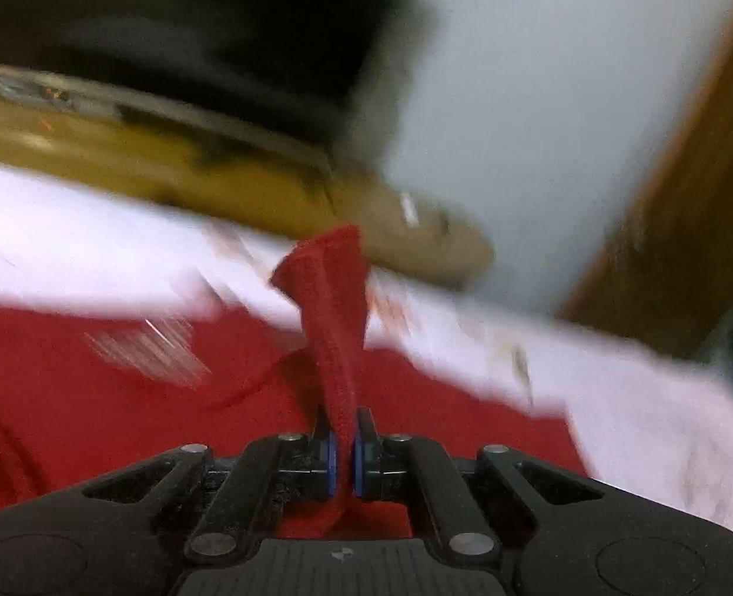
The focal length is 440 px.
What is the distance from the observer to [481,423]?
282 mm

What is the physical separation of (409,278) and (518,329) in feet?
0.974

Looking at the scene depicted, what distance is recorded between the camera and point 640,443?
39.3 cm

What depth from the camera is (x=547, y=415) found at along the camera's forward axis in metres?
0.333

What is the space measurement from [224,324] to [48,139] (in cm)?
55.7

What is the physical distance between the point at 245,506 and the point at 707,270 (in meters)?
1.814

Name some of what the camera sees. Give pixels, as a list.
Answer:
- red garment [331,317]

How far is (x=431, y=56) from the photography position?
914mm

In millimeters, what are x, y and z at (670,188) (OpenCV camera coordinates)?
(939, -338, 1082)

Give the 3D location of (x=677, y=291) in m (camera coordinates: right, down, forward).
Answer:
(1.154, -0.032, 1.329)

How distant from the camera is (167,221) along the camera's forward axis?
0.317m

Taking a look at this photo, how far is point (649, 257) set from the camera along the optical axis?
1.218m

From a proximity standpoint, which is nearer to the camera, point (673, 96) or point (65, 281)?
point (65, 281)

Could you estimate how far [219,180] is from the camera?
651mm

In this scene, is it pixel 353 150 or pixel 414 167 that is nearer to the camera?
pixel 353 150

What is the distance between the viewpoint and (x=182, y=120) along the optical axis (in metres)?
0.666

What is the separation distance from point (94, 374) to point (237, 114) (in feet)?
2.044

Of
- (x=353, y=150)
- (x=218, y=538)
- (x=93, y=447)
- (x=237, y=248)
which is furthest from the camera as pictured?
(x=353, y=150)
